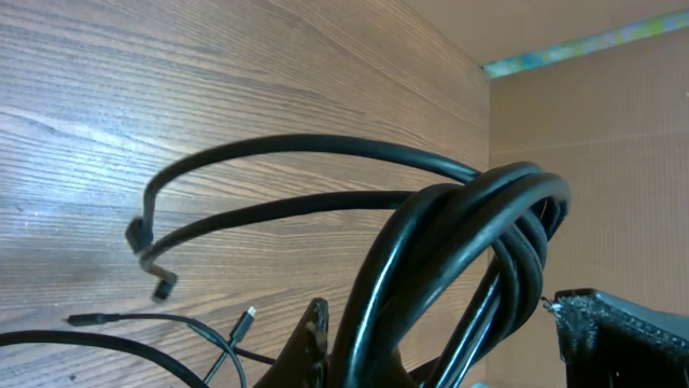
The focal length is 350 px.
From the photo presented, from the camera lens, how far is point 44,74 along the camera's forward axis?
30.1 centimetres

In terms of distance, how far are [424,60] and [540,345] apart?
0.697 metres

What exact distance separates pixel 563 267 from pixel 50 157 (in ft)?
3.008

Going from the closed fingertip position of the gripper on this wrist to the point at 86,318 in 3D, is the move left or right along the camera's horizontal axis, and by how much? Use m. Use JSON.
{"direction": "left", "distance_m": 0.235}

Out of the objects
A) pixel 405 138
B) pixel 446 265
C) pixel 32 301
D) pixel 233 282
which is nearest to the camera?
pixel 446 265

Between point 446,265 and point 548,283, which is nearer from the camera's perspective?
point 446,265

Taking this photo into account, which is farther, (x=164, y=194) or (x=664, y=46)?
(x=664, y=46)

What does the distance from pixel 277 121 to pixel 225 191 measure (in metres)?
0.120

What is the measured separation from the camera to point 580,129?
2.612ft

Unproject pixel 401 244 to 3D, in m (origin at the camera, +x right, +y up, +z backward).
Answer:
(0.012, -0.011, -0.079)

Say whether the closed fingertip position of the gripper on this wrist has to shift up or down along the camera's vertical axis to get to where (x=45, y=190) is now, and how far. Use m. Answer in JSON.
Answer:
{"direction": "up", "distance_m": 0.037}

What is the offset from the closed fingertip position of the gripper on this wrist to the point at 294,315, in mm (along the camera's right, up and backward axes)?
(-69, -130, -380)

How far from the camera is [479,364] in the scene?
865mm

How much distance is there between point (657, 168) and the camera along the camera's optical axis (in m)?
0.691

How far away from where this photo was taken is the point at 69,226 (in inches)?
12.15

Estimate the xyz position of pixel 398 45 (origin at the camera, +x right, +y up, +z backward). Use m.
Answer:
(0.102, 0.284, -0.668)

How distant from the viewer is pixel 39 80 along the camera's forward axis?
0.979 ft

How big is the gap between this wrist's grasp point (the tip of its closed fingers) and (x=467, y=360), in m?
0.048

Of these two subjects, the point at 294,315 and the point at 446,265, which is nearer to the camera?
the point at 446,265

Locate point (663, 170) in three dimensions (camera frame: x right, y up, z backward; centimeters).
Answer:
(62.8, 4.7, -68.4)

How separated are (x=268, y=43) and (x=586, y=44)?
74.3cm

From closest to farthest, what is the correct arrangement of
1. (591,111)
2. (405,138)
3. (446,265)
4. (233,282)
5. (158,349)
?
(446,265), (158,349), (233,282), (405,138), (591,111)

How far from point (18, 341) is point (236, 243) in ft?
0.663

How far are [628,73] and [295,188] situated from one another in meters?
0.767

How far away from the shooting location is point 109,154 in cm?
33.2

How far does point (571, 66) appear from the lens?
826mm

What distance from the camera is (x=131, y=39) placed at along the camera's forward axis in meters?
0.349
